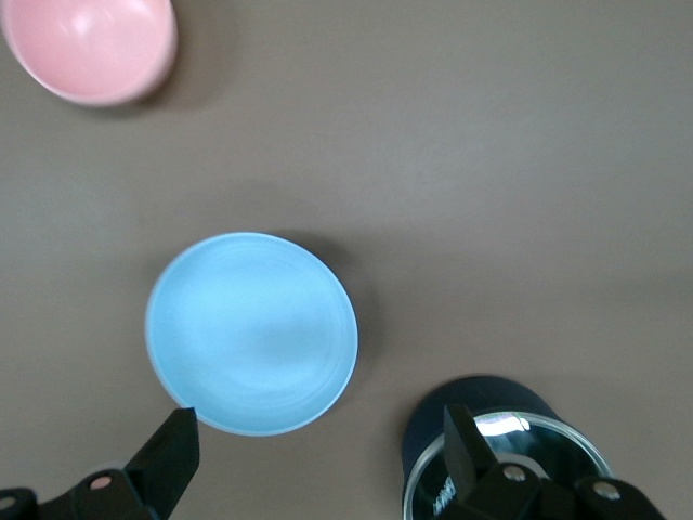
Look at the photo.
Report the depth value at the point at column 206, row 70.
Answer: 0.381 m
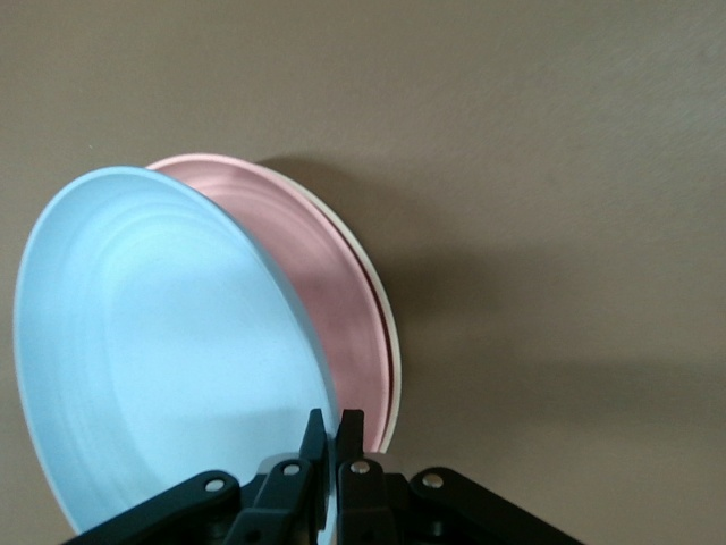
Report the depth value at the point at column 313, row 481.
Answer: 0.116 m
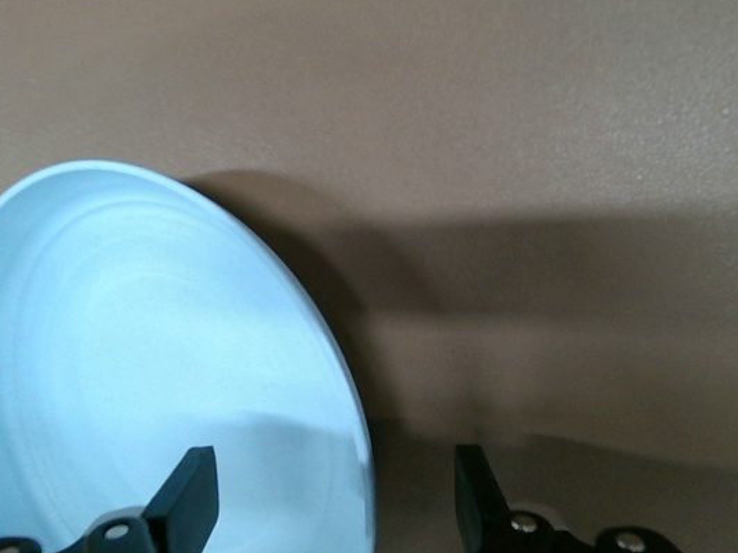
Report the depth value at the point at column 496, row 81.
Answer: 0.151 m
